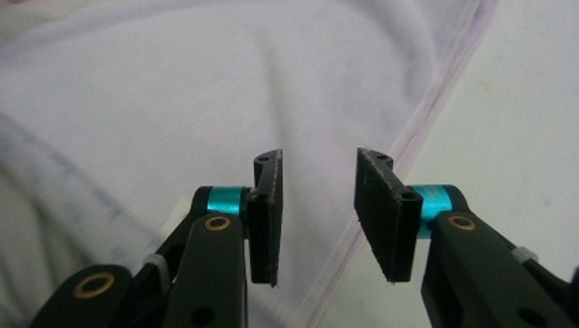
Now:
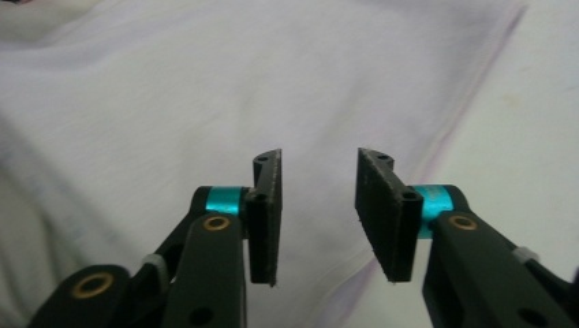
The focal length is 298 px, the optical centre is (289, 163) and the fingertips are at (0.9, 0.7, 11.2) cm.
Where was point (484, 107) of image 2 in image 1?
[461, 92]
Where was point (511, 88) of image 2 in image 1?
[486, 74]
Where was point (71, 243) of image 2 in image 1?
[70, 236]
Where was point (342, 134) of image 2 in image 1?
[334, 132]
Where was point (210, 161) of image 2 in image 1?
[210, 156]
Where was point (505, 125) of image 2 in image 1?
[481, 107]
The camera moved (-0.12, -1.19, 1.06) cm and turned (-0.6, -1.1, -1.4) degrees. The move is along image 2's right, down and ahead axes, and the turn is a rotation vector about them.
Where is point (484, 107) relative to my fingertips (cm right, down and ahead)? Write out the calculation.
In image 1: (461, 92)
Lens distortion: small
Without the rotation = (461, 92) rotated by (0.6, 1.1, 1.4) degrees = (471, 92)
Shift in y = 92 - 107 = -15 px
Pixels from centre = 92 - 163 = -71 px
Depth = (focal length * move down - pixels from centre * move ahead) / shift = (298 * (-1.19) - (-71) * 1.06) / (-15) = (-354.62 - (-75.26)) / (-15) = -279.36 / (-15) = 18.6 cm
Right of the camera ~ 12.3 cm
Down from the camera ~ -3.6 cm
From the fingertips = (right, down, depth) - fingertips = (12.3, -3.6, 18.6) - (0.9, 0.7, 11.2) = (11.4, -4.3, 7.4) cm
Is that point where the fingertips would close? no
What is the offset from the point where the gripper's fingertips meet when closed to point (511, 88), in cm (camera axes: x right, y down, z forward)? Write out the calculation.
In image 1: (486, 74)
Lens distortion: small
Without the rotation = (486, 74) rotated by (0.6, 1.1, 1.4) degrees = (497, 74)
Shift in x = 497 - 511 = -14 px
Pixels from centre = 497 - 289 = 208 px
Depth = (focal length * move right - pixels from centre * move ahead) / shift = (298 * (-0.12) - 208 * 1.06) / (-14) = (-35.76 - 220.48) / (-14) = -256.24 / (-14) = 18.3 cm
Right of the camera ~ 13.8 cm
Down from the camera ~ -4.7 cm
From the fingertips = (right, down, depth) - fingertips = (13.8, -4.7, 18.3) - (0.9, 0.7, 11.2) = (12.9, -5.4, 7.1) cm
Is that point where the fingertips would close? no
